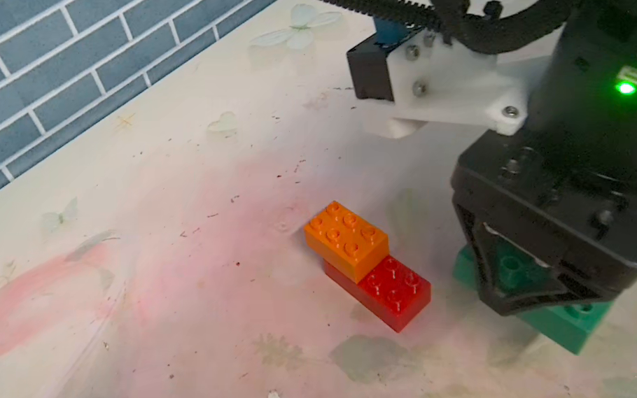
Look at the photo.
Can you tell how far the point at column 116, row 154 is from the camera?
About 18.9 inches.
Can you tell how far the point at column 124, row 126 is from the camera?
About 20.1 inches.
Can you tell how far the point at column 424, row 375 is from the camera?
About 12.0 inches.
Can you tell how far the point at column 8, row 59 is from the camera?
About 17.8 inches.
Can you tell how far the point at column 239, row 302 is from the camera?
About 13.7 inches.
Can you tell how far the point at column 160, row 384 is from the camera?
About 12.3 inches.
